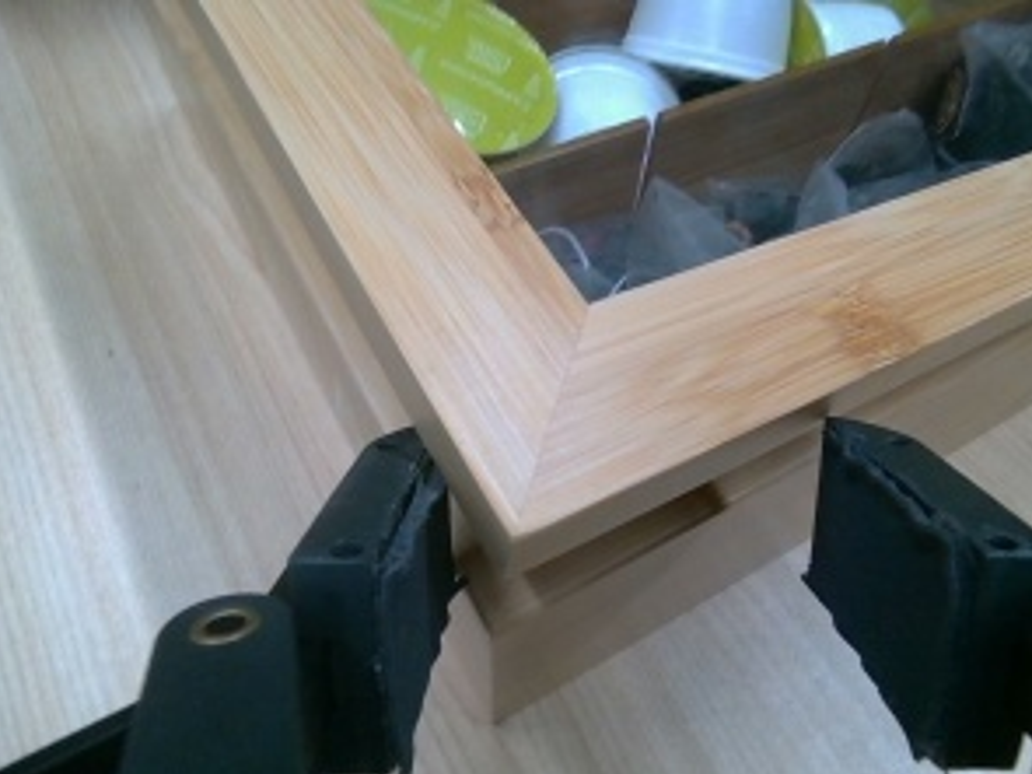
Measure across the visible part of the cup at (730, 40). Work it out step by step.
Real size ≈ 4.3 cm
Opposite edges: (624, 40), (788, 40)
Size in pixels = 788 - 624 = 164 px
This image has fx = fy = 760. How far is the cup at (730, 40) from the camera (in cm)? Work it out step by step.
Distance = focal length × real size / size in pixels = 760 × 4.3 / 164 = 19.9 cm
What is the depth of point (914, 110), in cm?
19.8
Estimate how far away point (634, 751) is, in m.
0.166
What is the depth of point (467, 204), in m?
0.096
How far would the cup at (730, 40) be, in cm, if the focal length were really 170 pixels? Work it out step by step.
Distance = focal length × real size / size in pixels = 170 × 4.3 / 164 = 4.5 cm
